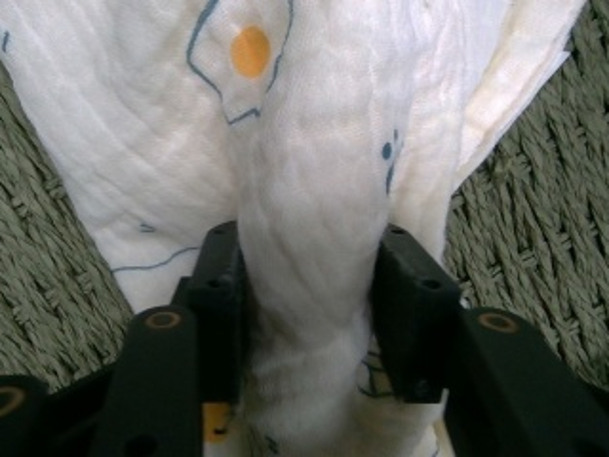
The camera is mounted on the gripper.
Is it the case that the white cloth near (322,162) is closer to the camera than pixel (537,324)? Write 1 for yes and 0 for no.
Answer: 1
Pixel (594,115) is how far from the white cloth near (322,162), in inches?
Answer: 4.0 in
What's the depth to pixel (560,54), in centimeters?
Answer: 10.6 cm
